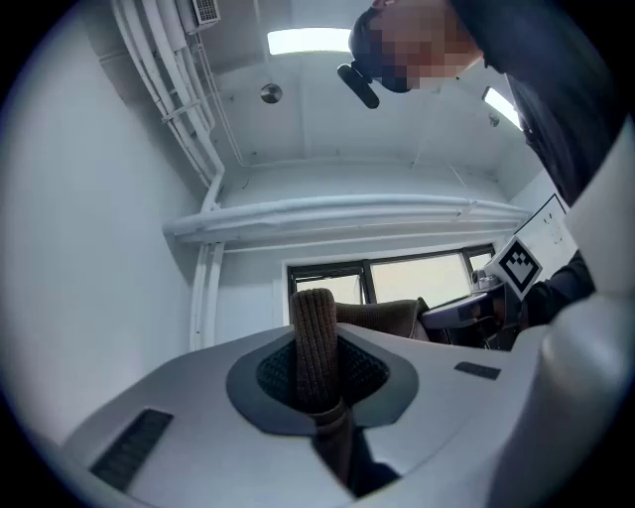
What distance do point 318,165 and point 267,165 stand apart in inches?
28.16

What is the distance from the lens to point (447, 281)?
5.697ft

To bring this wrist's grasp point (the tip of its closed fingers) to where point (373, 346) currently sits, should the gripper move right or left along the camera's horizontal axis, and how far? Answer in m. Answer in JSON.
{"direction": "right", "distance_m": 0.023}

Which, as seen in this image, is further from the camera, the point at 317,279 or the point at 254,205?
the point at 317,279

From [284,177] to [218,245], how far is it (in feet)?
3.861

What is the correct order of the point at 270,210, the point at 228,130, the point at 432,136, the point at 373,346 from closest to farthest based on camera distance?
the point at 373,346 < the point at 270,210 < the point at 228,130 < the point at 432,136

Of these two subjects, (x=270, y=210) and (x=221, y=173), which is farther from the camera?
(x=221, y=173)

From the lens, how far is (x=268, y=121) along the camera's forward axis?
1.446 meters

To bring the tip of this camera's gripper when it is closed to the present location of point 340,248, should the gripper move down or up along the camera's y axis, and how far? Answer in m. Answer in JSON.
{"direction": "up", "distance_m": 0.105}

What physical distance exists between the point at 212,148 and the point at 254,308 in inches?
67.14

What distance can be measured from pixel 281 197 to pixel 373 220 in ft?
3.501

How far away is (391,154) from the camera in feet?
6.363

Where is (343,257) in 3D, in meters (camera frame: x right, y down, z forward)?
(0.292, 0.045, 1.634)

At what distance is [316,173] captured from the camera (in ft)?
6.057

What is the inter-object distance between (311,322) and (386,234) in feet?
5.726

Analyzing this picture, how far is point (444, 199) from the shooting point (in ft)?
3.748

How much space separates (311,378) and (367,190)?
1973 mm

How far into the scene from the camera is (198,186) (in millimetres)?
1624

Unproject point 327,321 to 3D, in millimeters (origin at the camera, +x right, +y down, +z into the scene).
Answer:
(7, 42, 87)

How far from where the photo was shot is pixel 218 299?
139.2 centimetres

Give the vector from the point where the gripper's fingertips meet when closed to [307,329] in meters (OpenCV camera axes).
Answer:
(-0.014, -0.006, -0.024)

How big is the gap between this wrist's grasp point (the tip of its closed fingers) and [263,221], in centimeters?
131.4

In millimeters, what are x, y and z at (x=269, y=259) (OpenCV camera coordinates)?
(-507, 64, 1542)

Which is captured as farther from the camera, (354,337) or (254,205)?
(254,205)

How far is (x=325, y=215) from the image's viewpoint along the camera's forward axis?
1302 mm

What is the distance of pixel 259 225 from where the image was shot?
1281mm

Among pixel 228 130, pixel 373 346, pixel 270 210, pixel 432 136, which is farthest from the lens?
pixel 432 136
